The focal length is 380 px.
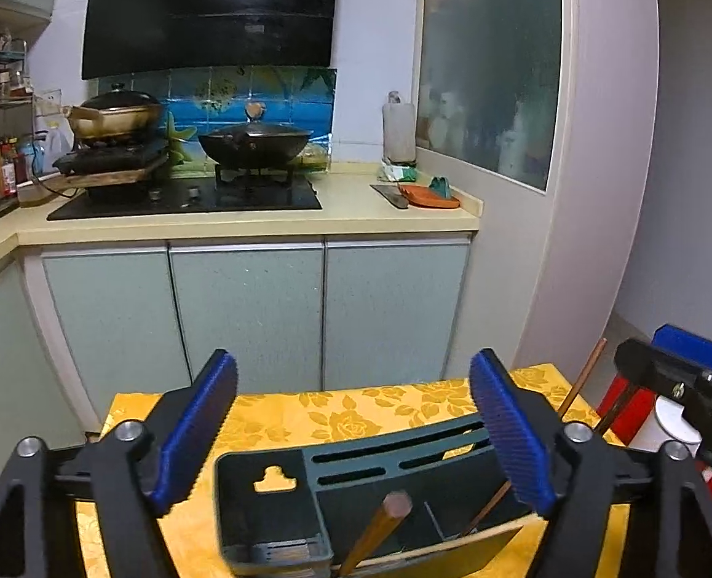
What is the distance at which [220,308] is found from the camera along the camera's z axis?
877 mm

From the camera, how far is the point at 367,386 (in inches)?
43.43

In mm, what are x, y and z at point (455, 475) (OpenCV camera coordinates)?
(67, 126, 227)

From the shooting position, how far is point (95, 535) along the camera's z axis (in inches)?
9.76

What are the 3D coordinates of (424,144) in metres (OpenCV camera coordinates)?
(0.240, -0.501, 1.236)

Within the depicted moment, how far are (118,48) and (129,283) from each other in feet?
2.54

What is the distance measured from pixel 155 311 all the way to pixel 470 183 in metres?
0.88

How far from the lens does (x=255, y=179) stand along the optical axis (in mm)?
1035

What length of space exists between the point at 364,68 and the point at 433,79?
25.9 cm

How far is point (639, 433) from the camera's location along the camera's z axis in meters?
0.51

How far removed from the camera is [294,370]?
1013 millimetres

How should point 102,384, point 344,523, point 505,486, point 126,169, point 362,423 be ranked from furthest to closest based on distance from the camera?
point 102,384, point 126,169, point 362,423, point 505,486, point 344,523

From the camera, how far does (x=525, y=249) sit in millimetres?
750

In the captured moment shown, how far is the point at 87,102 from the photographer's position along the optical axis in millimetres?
751

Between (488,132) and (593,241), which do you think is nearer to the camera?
(593,241)

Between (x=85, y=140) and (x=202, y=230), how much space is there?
499 millimetres

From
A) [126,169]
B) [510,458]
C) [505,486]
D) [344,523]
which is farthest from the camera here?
[126,169]

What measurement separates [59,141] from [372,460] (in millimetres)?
1421

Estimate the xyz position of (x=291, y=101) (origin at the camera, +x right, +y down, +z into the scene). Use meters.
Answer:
(-0.225, -0.648, 1.190)

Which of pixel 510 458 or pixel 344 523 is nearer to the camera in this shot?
pixel 510 458

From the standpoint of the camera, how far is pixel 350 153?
1332mm

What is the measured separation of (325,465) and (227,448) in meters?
0.24

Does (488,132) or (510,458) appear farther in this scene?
(488,132)
